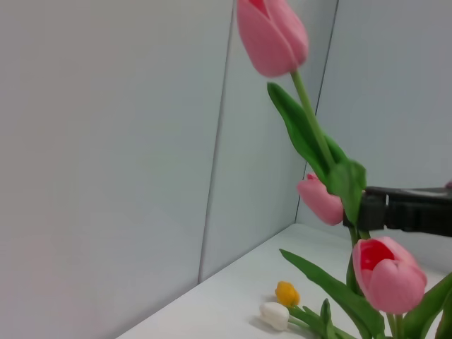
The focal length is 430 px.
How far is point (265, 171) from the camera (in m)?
0.887
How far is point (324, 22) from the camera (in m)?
0.967
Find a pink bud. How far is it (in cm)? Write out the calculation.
Location: (391, 279)
Edges: (364, 240), (411, 308)
Size in the image = sqrt((411 - 364)**2 + (308 - 240)**2) = 83 px
Real size ~ 4.1 cm
Depth = focal length * real size / size in the image = 430 * 4.1 / 83 = 21.2 cm
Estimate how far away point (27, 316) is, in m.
0.461
